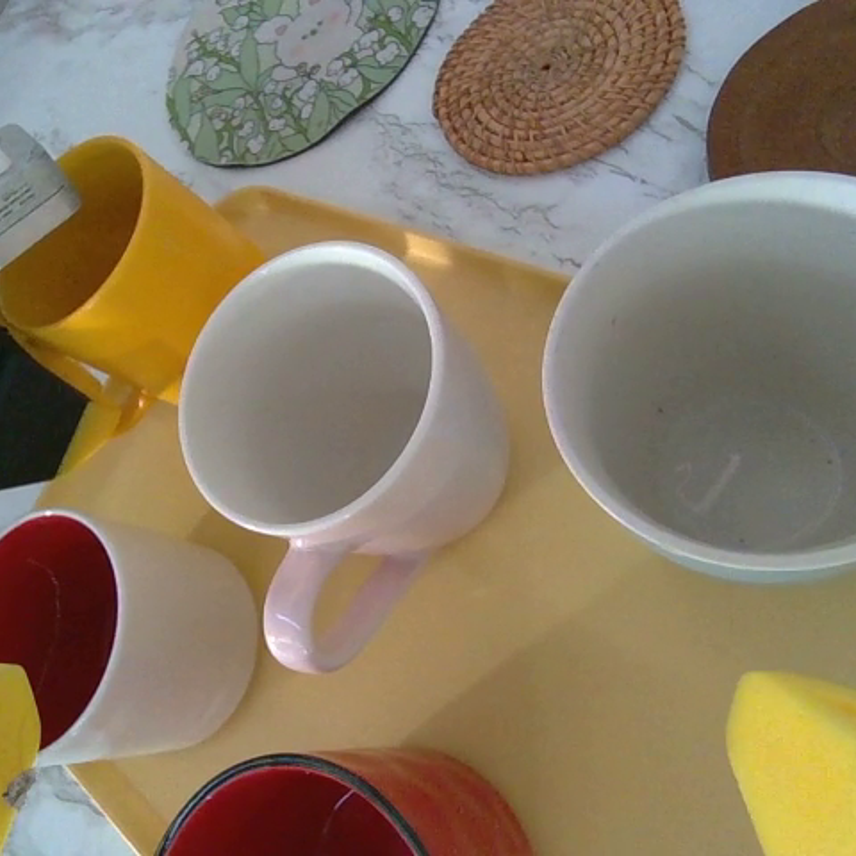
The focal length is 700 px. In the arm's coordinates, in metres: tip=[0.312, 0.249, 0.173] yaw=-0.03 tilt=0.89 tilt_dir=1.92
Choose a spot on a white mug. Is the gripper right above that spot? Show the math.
White mug: pixel (327, 395)
Going straight down, the gripper lands at: (588, 708)
Offset right in the image ≈ -0.069 m
Offset up in the image ≈ 0.102 m
Image right, in the arm's axes = (cos(yaw), sin(yaw)) = (cos(-0.03), sin(-0.03)) = (1.000, -0.030)
Image up, in the arm's axes = (-sin(yaw), cos(yaw)) = (0.030, 1.000)
Move = offset right × image right + offset up × image up = -0.069 × (1.000, -0.030) + 0.102 × (0.030, 1.000) = (-0.066, 0.104) m
Goal = tip + move = (0.312, 0.249) + (-0.066, 0.104) = (0.246, 0.353) m
Distance to move = √((-0.066)² + 0.104²) = 0.123 m
Lined up (within 0.02 m)? 0.123 ≥ 0.02, so no
